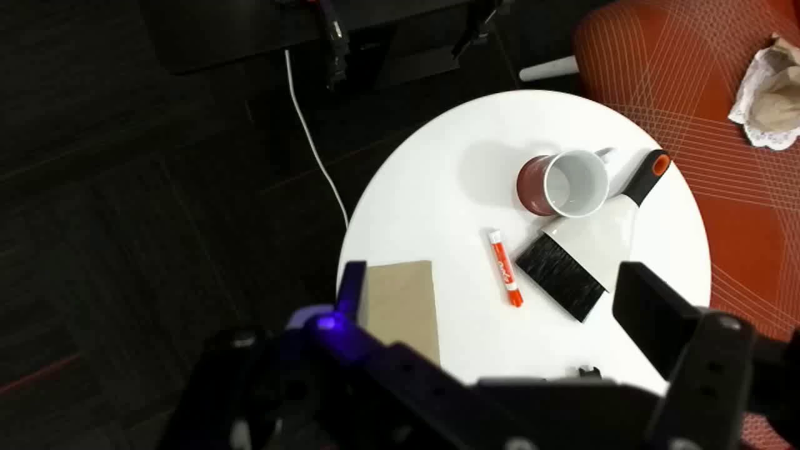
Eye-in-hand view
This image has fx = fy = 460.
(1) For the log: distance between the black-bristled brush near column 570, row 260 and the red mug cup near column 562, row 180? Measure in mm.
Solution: It's about 120 mm.
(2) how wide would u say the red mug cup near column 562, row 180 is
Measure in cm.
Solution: The red mug cup near column 562, row 180: about 12.3 cm.
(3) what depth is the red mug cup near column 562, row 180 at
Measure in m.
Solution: It's 0.690 m away.
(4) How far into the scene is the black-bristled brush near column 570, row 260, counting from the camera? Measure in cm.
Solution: It's 67.9 cm away.
